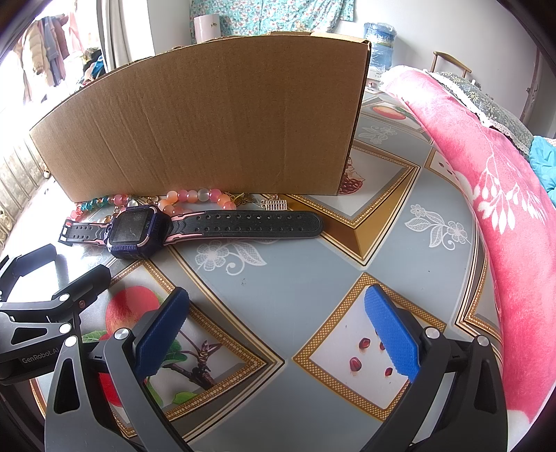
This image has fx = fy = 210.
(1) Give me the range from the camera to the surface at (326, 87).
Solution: 0.109 metres.
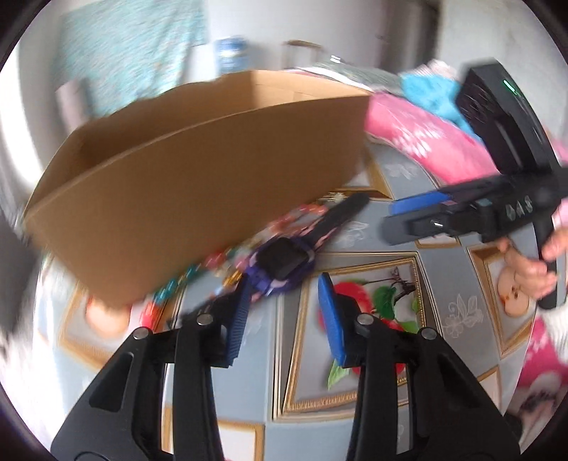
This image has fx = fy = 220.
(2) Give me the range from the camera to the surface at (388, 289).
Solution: 0.184 metres.
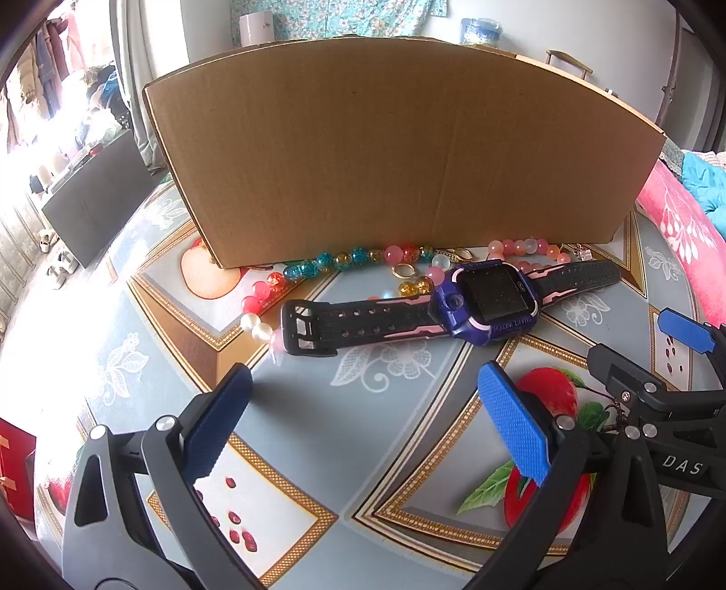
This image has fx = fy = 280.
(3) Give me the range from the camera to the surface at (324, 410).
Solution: 0.119 metres.
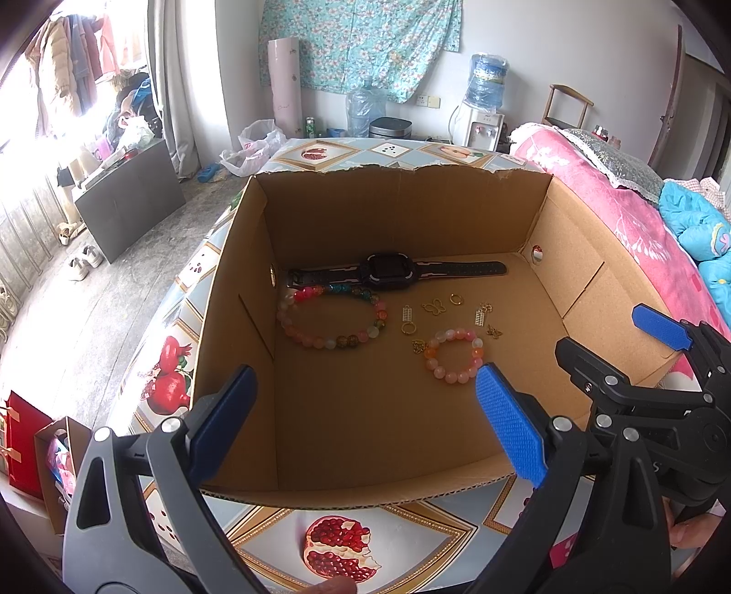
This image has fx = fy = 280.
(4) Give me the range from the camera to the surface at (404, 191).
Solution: 0.232 metres.
